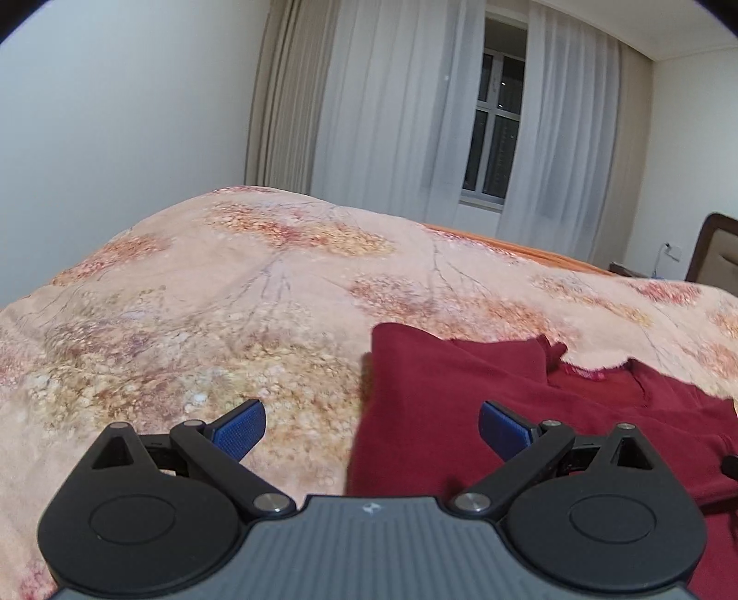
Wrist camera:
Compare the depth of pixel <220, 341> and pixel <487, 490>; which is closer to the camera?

It's pixel <487, 490>.

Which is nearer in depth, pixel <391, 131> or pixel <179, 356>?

That's pixel <179, 356>.

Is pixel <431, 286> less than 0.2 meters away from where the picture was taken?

no

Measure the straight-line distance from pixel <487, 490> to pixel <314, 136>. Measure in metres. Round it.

approx 2.67 meters

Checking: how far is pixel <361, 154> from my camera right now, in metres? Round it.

The camera is 2.35 meters from pixel <361, 154>.

